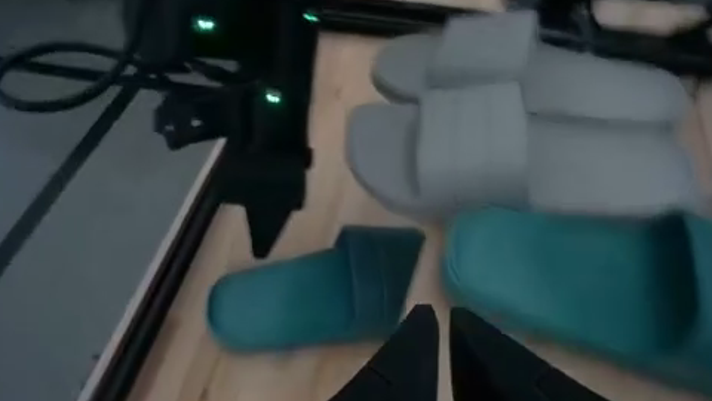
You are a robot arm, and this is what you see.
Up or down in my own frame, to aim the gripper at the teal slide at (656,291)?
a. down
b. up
a
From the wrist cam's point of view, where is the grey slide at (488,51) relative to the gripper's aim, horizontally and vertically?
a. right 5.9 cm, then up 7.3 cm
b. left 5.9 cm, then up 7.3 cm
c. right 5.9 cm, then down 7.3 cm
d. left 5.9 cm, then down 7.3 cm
a
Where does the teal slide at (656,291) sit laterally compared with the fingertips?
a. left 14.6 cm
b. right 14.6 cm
b
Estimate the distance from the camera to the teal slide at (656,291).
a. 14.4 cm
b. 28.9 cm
b
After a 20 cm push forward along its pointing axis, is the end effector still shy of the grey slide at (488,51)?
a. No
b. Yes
b
